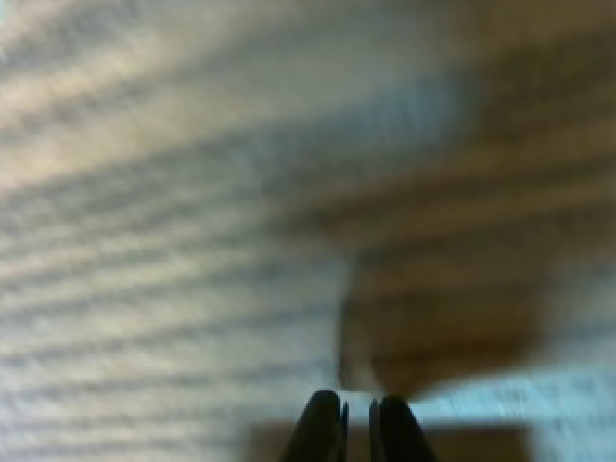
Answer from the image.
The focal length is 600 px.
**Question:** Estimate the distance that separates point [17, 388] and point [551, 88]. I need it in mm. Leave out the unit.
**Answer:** 116

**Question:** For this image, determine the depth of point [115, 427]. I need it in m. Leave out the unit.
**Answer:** 0.125

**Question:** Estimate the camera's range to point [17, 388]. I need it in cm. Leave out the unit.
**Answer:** 12.9

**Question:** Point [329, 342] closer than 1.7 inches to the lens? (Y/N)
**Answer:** N

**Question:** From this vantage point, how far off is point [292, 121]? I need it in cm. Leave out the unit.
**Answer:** 9.1

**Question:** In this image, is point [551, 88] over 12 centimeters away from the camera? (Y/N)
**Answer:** N

